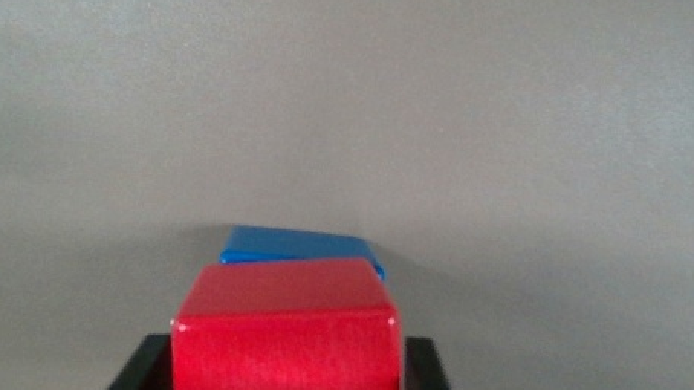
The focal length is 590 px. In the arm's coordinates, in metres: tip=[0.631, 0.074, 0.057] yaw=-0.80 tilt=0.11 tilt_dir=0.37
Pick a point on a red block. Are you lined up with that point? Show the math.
Red block: pixel (285, 380)
Going straight down, the gripper lands at: (293, 367)
Gap right in the image: about -0.001 m
Gap up in the image: about 0.011 m (measured parallel to the ground, though from here the point appears below the landing spot)
Image right, in the arm's axes = (cos(yaw), sin(yaw)) = (cos(-0.80), sin(-0.80)) = (0.697, -0.717)
Image up, in the arm's axes = (-sin(yaw), cos(yaw)) = (0.717, 0.697)
Move = gap right * image right + gap up * image up = -0.001 * (0.697, -0.717) + 0.011 * (0.717, 0.697) = (0.007, 0.008) m
Goal = tip + move = (0.631, 0.074) + (0.007, 0.008) = (0.638, 0.082) m
Length of the move = sqrt(0.007^2 + 0.008^2) = 0.011 m
Lined up (within 0.02 m)? 0.011 < 0.02, so yes
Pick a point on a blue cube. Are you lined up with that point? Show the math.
Blue cube: pixel (298, 242)
Going straight down, the gripper lands at: (293, 367)
Gap right in the image: about 0.002 m
Gap up in the image: about 0.028 m
Image right, in the arm's axes = (cos(yaw), sin(yaw)) = (cos(-0.80), sin(-0.80)) = (0.697, -0.717)
Image up, in the arm's axes = (-sin(yaw), cos(yaw)) = (0.717, 0.697)
Move = gap right * image right + gap up * image up = 0.002 * (0.697, -0.717) + 0.028 * (0.717, 0.697) = (0.021, 0.018) m
Goal = tip + move = (0.631, 0.074) + (0.021, 0.018) = (0.652, 0.092) m
Length of the move = sqrt(0.021^2 + 0.018^2) = 0.028 m
Lined up (within 0.02 m)? 0.028 >= 0.02, so no
